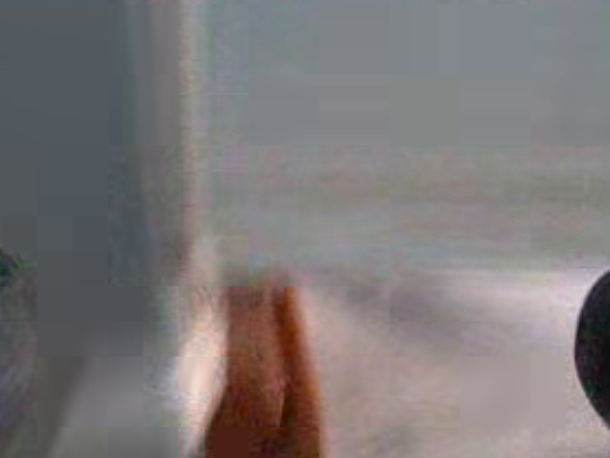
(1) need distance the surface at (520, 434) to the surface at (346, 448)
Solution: 18.2 centimetres.
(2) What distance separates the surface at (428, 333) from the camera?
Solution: 98.8 centimetres.
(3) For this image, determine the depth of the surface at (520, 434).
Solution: 92.6 centimetres.
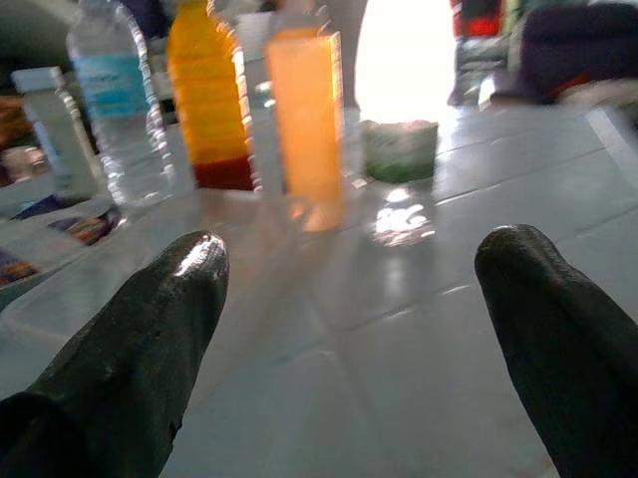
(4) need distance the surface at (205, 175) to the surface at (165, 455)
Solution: 31.4 centimetres.
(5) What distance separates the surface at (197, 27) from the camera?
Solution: 30.8 centimetres.
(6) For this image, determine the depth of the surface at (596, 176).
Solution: 39.8 centimetres.
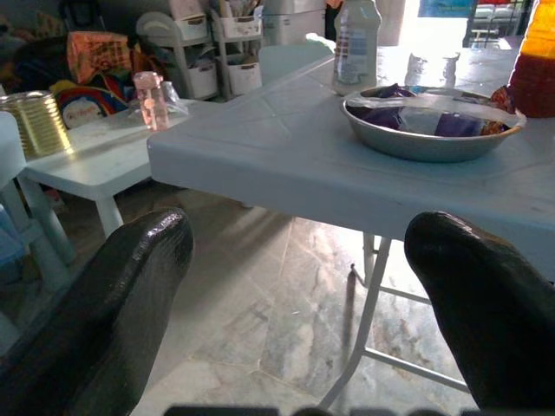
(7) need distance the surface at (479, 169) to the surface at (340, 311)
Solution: 86.1 centimetres.
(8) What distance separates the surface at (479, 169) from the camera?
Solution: 29.6 centimetres.
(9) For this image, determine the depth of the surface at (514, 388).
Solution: 6.4 centimetres.
